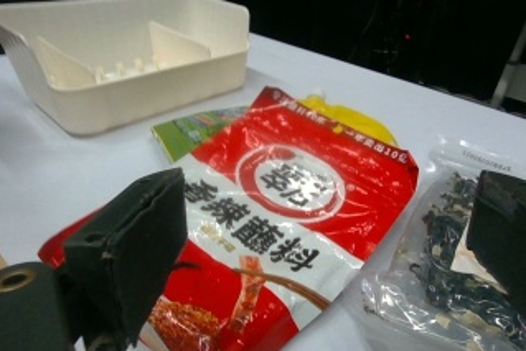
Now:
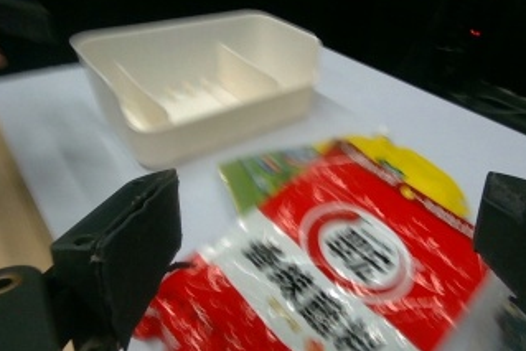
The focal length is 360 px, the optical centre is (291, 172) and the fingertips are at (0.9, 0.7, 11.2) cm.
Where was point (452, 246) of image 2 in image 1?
[383, 170]
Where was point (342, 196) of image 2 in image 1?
[274, 138]
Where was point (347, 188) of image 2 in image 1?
[278, 130]
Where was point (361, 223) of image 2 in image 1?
[294, 158]
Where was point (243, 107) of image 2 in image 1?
[174, 69]
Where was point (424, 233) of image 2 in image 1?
[355, 161]
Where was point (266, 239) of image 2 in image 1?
[200, 180]
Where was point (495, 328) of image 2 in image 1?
[422, 225]
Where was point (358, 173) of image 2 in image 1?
[289, 116]
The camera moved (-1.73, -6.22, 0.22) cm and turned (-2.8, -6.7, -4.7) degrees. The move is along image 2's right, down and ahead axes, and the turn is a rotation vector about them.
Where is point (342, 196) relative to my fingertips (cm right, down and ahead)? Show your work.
Match in image 1: (274, 138)
Lens distortion: small
Without the rotation = (274, 138) rotated by (2.8, 6.7, 4.7) degrees = (320, 121)
Parallax in y = 121 - 196 = -75 px
Pixels from centre = 121 - 172 = -51 px
Depth = (focal length · move down - pixels from centre · move ahead) / parallax = (360 · (-6.22) - (-51) · 0.22) / (-75) = (-2239.2 - (-11.22)) / (-75) = -2227.98 / (-75) = 29.7 cm
Right of the camera = (x - centre x) · depth / focal length = (342 - 291) · 29.7 / 360 = 4.2 cm
Down from the camera = (y - centre y) · depth / focal length = (196 - 172) · 29.7 / 360 = 2.0 cm
From the fingertips = (right, down, depth) - fingertips = (4.2, 2.0, 29.7) - (0.9, 0.7, 11.2) = (3.3, 1.3, 18.5) cm
Would closing now pinch that exact spot? no
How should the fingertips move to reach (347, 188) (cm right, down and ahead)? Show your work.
Match in image 1: (278, 130)
Lens distortion: small
Without the rotation = (278, 130) rotated by (2.8, 6.7, 4.7) degrees = (324, 113)
Parallax in y = 113 - 188 = -75 px
Pixels from centre = 113 - 172 = -59 px
Depth = (focal length · move down - pixels from centre · move ahead) / parallax = (360 · (-6.22) - (-59) · 0.22) / (-75) = (-2239.2 - (-12.98)) / (-75) = -2226.22 / (-75) = 29.7 cm
Right of the camera = (x - centre x) · depth / focal length = (347 - 291) · 29.7 / 360 = 4.6 cm
Down from the camera = (y - centre y) · depth / focal length = (188 - 172) · 29.7 / 360 = 1.3 cm
From the fingertips = (right, down, depth) - fingertips = (4.6, 1.3, 29.7) - (0.9, 0.7, 11.2) = (3.7, 0.6, 18.5) cm
Would closing now pinch that exact spot? no
